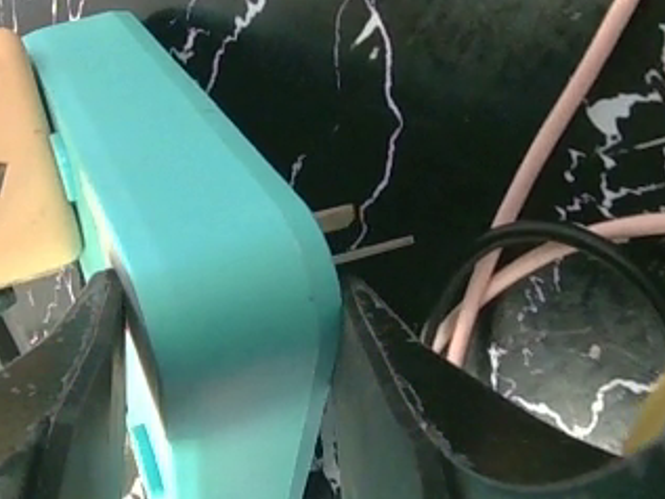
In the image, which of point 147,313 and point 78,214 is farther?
point 78,214

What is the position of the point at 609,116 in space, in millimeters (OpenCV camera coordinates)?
(42, -21, 129)

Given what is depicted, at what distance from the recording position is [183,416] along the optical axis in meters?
0.130

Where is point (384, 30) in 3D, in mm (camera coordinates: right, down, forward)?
(10, -42, 158)

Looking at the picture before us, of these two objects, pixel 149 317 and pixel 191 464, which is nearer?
pixel 149 317

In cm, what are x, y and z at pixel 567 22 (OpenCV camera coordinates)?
(3.7, -3.6, 13.0)

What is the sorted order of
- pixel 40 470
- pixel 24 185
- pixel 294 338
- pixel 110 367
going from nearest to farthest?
pixel 40 470 < pixel 110 367 < pixel 294 338 < pixel 24 185

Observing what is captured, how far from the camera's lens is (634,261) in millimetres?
132

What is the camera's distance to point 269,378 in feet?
0.427

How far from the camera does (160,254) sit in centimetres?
12.1

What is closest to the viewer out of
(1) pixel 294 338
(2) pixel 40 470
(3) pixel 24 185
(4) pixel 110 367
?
(2) pixel 40 470

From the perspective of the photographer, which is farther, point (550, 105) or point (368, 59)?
point (368, 59)

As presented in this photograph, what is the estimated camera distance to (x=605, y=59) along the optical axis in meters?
0.126

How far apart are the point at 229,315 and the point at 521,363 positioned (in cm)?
6.1

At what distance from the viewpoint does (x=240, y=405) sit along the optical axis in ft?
0.438

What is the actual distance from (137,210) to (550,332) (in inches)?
2.93

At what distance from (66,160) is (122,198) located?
0.048 metres

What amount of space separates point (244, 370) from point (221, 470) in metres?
0.035

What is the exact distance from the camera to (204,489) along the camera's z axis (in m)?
0.158

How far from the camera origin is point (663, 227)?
12.6 cm

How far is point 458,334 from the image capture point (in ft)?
0.511

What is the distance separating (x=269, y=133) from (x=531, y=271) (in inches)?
2.90

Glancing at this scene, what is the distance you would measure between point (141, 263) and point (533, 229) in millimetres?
65
